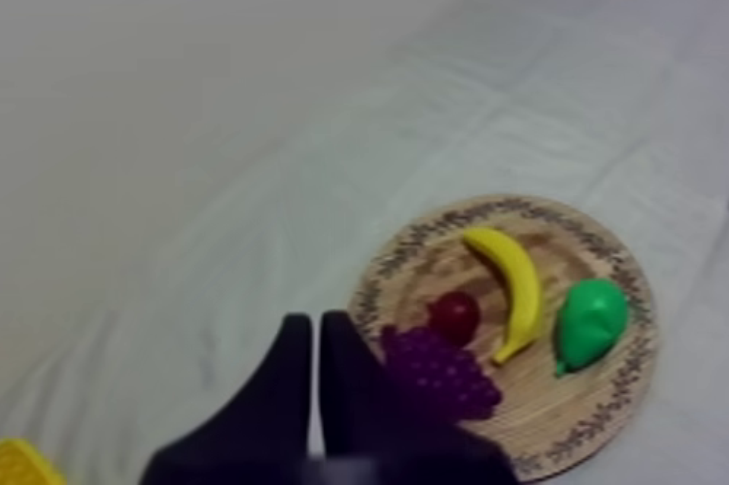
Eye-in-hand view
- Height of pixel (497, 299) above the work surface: 0 cm
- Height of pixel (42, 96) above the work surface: 28 cm
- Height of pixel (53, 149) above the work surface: 22 cm
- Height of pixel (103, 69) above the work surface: 26 cm
